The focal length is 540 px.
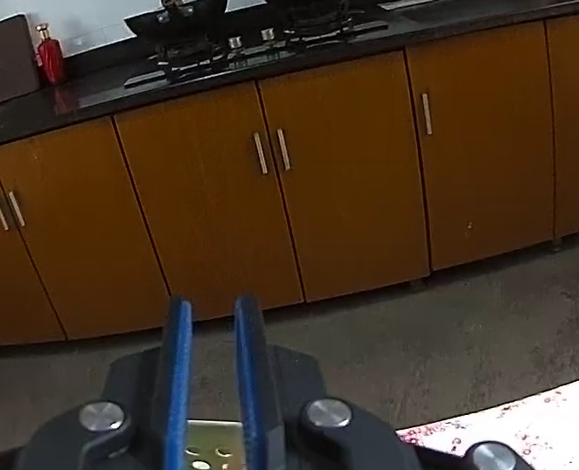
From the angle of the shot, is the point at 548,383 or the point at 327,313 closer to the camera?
the point at 548,383

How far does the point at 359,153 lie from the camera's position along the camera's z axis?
1.37m

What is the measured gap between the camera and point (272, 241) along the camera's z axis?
1472 mm

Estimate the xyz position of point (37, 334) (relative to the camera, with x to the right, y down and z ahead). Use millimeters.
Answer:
(-806, 339, 1591)

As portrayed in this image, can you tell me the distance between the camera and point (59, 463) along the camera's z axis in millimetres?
67

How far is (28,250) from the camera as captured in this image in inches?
56.67

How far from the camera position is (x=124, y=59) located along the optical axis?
172.7cm

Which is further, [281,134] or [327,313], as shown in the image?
[327,313]

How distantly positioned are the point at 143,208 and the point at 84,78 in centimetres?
59.1

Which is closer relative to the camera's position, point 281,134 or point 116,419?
point 116,419

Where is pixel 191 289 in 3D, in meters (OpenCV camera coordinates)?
(-0.278, 0.159, 1.529)

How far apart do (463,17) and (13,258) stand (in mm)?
1439

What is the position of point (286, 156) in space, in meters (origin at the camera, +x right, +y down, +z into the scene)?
(-0.007, -0.199, 1.362)

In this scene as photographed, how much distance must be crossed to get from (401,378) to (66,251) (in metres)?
0.98

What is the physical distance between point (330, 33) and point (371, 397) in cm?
93.4

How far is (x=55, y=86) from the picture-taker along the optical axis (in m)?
1.67

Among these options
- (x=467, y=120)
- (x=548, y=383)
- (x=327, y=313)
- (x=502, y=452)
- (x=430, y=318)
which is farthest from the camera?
(x=327, y=313)

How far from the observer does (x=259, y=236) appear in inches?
57.48

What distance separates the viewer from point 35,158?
131.2cm

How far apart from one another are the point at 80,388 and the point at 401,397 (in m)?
0.91

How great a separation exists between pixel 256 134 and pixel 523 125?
0.73 metres

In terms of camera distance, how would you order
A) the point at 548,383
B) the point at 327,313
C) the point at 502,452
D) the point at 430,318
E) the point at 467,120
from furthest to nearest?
the point at 327,313 → the point at 430,318 → the point at 467,120 → the point at 548,383 → the point at 502,452

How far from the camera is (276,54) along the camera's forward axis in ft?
4.20
